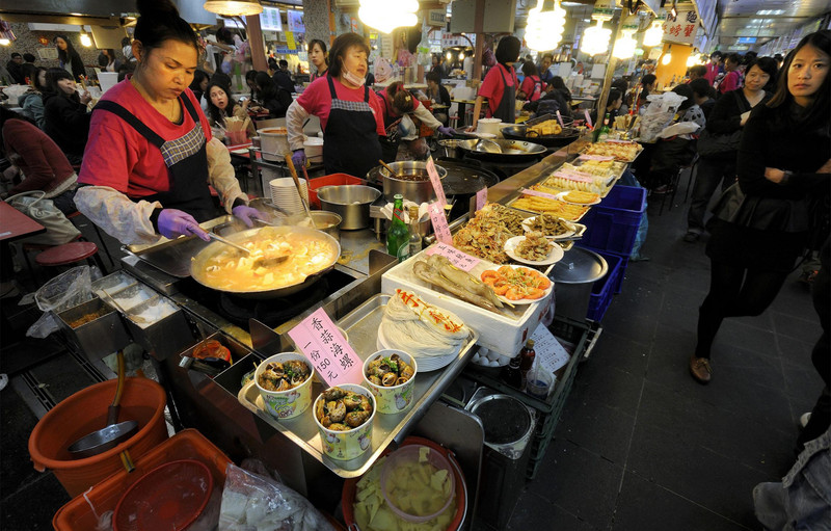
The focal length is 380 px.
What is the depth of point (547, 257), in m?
2.334
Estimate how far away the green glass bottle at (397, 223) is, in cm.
217.8
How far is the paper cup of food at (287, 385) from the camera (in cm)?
128.4
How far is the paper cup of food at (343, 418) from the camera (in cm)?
114.6
